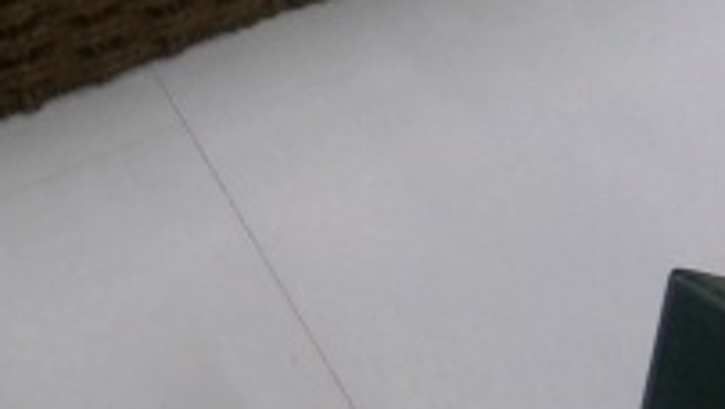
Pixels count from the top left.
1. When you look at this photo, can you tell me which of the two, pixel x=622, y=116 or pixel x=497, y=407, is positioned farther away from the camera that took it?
pixel x=622, y=116
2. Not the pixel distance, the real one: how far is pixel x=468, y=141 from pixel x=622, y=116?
5.2 centimetres
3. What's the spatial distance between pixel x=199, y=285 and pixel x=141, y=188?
4.1 centimetres
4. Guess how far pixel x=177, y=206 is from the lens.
24.4 centimetres
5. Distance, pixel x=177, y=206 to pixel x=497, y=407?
11.2 centimetres
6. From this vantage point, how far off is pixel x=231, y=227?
24.1 centimetres
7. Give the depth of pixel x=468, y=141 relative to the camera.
26.8 centimetres
